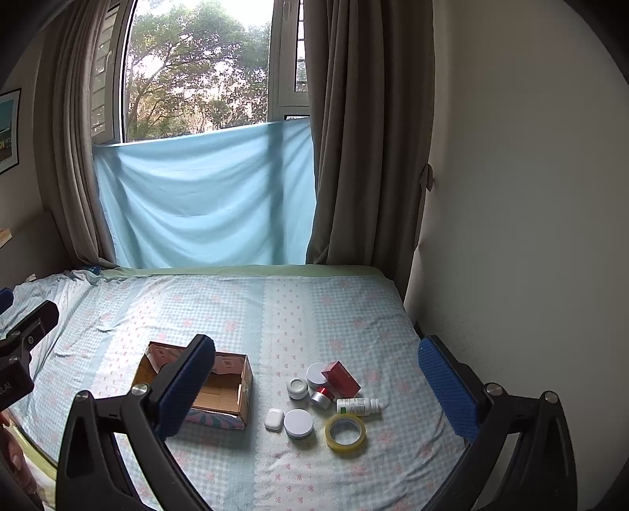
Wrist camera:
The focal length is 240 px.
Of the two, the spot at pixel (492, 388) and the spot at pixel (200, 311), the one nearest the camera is the spot at pixel (492, 388).
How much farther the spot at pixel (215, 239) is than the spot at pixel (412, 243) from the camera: 0.20 m.
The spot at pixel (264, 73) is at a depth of 0.84 m.
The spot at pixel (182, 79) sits 0.79 m from the camera.
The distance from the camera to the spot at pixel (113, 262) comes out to 1.09 m.
